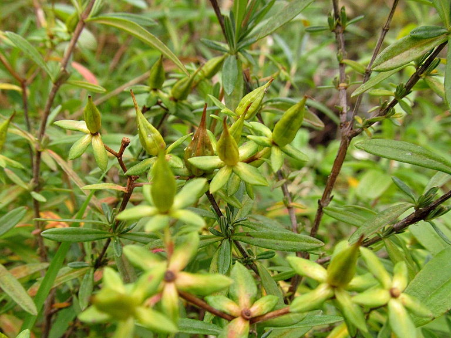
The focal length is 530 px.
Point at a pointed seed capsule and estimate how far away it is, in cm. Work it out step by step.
Location: (199, 146)
Edge pixels: (193, 174), (206, 103)
Size in pixels = sqrt((206 - 193)**2 + (174 - 103)**2) = 72 px
Actual size ~ 1.3 cm
Distance from the camera = focal length * actual size / size in pixels = 530 * 1.3 / 72 = 9.6 cm
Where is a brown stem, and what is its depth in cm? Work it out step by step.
Location: (288, 203)
Edge pixels: (279, 170), (296, 232)
Size in pixels = sqrt((296 - 279)**2 + (232 - 170)**2) = 64 px
Actual size ~ 1.7 cm
Distance from the camera = focal length * actual size / size in pixels = 530 * 1.7 / 64 = 14.1 cm
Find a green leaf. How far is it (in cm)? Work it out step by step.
Location: (140, 35)
Edge pixels: (90, 17), (189, 74)
Size in pixels = sqrt((189 - 90)**2 + (74 - 17)**2) = 114 px
Actual size ~ 2.8 cm
Distance from the camera = focal length * actual size / size in pixels = 530 * 2.8 / 114 = 13.0 cm
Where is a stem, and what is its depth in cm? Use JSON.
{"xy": [204, 305], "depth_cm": 8.5}
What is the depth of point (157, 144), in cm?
9.9
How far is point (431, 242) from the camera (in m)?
0.128
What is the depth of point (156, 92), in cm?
12.6
